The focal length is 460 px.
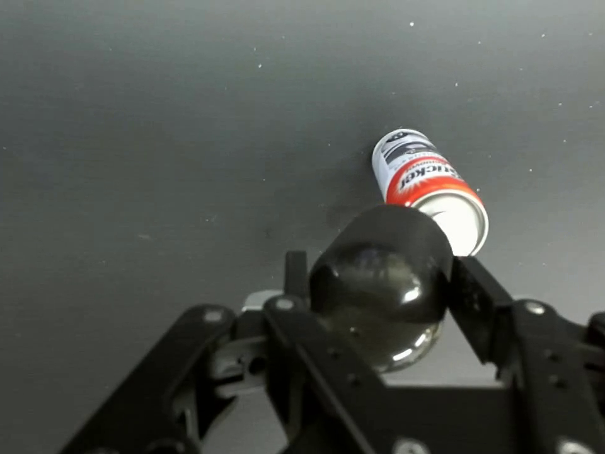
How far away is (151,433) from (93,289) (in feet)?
1.417

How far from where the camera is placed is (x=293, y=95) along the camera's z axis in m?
0.380

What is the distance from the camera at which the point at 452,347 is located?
19.17 inches

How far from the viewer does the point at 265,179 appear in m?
0.412

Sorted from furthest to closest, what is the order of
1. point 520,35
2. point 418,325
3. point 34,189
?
point 34,189, point 520,35, point 418,325

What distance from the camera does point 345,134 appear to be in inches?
15.46

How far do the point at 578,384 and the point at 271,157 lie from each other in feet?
1.105

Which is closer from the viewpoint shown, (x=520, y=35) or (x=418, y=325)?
(x=418, y=325)

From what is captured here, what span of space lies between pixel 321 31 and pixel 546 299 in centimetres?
33.5

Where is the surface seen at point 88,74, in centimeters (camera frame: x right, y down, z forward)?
(-17.5, -12.5, 37.7)

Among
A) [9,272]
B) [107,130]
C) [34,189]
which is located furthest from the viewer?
[9,272]

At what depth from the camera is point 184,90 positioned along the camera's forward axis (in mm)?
381

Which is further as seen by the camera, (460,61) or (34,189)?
(34,189)

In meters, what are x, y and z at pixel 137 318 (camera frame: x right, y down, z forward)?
(-0.174, 0.096, 0.483)

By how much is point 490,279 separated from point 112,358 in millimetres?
470

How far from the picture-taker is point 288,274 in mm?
142

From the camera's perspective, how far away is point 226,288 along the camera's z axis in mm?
463

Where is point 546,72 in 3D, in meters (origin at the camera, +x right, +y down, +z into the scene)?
(0.193, -0.123, 0.369)

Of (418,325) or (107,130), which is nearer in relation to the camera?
(418,325)

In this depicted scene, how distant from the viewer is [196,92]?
381 millimetres

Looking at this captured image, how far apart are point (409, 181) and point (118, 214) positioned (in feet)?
0.917

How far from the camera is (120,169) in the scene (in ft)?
1.350

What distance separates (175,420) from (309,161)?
33.3 cm
